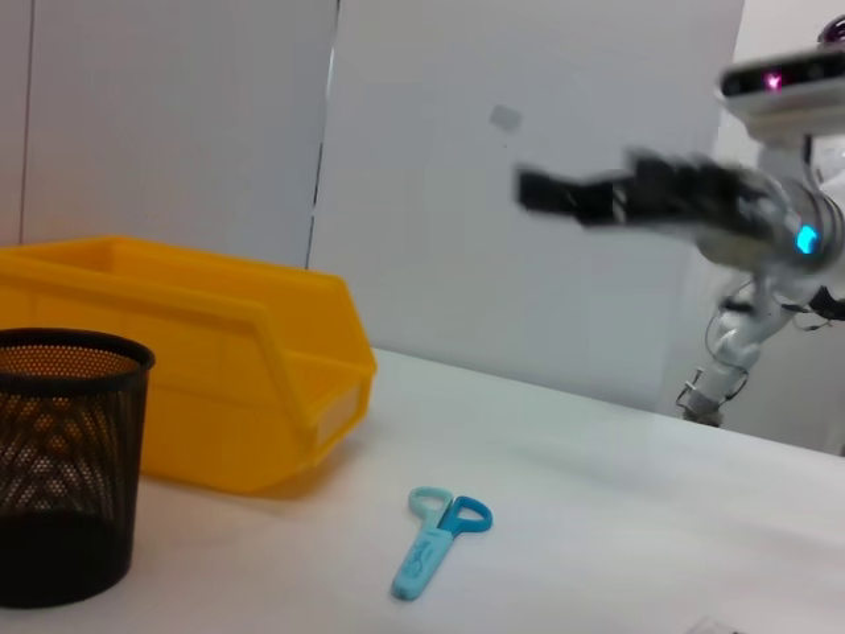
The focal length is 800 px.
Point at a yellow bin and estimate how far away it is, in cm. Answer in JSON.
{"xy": [198, 383], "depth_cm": 46.7}
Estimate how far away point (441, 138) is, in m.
0.85
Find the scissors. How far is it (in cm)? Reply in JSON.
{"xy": [436, 539], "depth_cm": 45.0}
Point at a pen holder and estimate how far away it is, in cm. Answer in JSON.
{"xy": [53, 490], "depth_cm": 34.6}
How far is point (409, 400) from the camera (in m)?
0.72
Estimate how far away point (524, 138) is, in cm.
82.3
